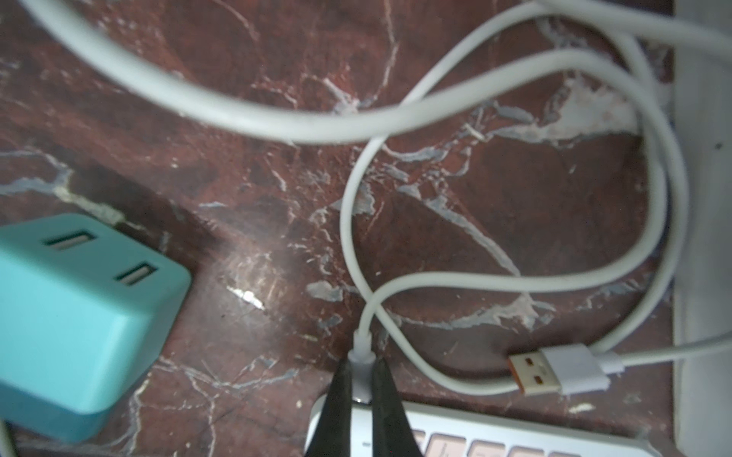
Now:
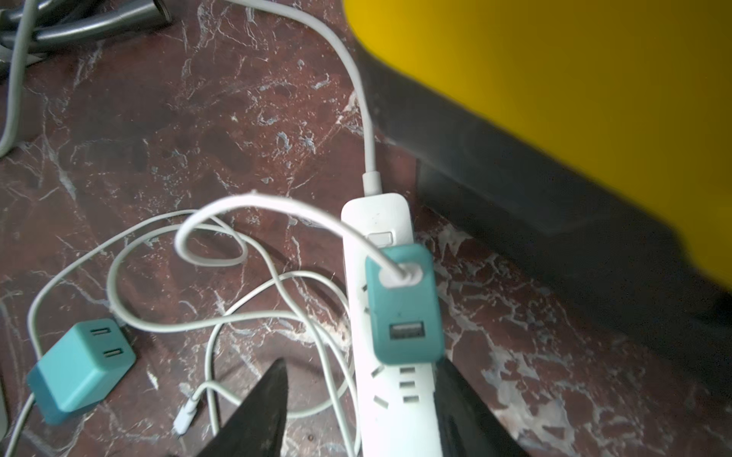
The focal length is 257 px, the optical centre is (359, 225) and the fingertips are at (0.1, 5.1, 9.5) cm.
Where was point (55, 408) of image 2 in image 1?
[68, 414]
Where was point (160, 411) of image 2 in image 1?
[284, 336]
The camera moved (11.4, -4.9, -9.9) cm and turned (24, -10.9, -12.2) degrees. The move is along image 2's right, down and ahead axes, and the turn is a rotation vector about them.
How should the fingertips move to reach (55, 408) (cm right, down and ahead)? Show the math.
In image 1: (68, 414)
Lens distortion: small
With the camera's turn undone = (68, 414) rotated by (-24, 10.9, 12.2) degrees = (27, 487)
Parallax in y = 487 − 408 = 79 px
Pixels from centre = 487 − 225 = 262 px
Depth = (focal length × move down − pixels from centre × move ahead) / parallax = (257 × (-4.9) − 262 × (-9.9)) / 79 = (-1259.3 − (-2593.8)) / 79 = 1334.5 / 79 = 16.9 cm
Right of the camera ≈ -20.0 cm
Down from the camera ≈ 11.3 cm
Offset = (right, down, depth) − fingertips = (-20.0, 11.3, 16.9) − (0.1, 5.1, 9.5) = (-20.1, 6.2, 7.4) cm
Would the fingertips close on that exact spot? no
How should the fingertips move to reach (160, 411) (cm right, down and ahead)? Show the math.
In image 1: (284, 336)
Lens distortion: small
With the camera's turn undone = (284, 336) rotated by (-24, 10.9, 12.2) degrees = (280, 469)
Parallax in x = 280 − 160 = 120 px
Pixels from centre = 280 − 359 = -79 px
Depth = (focal length × move right − pixels from centre × move ahead) / parallax = (257 × 11.4 − (-79) × (-9.9)) / 120 = (2929.8 − 782.1) / 120 = 2147.7 / 120 = 17.9 cm
Right of the camera ≈ -13.9 cm
Down from the camera ≈ 12.1 cm
Offset = (right, down, depth) − fingertips = (-13.9, 12.1, 17.9) − (0.1, 5.1, 9.5) = (-14.0, 7.0, 8.4) cm
Would the fingertips close on that exact spot? no
